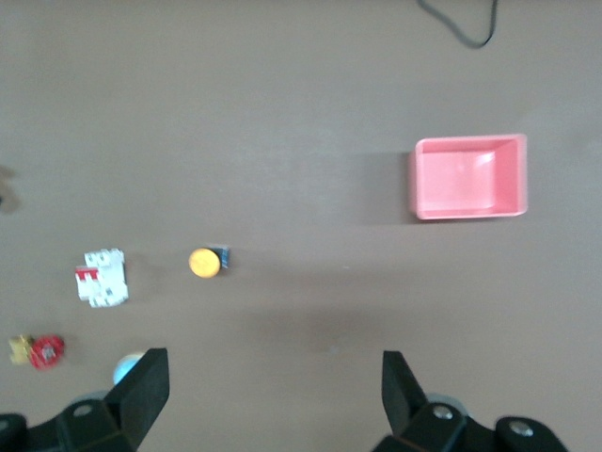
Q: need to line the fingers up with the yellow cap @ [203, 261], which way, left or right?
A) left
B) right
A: A
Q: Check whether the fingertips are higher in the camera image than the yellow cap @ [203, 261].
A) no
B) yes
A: A
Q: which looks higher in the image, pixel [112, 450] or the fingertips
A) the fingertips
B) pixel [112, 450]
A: A
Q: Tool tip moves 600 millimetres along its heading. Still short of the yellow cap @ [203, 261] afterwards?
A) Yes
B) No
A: B
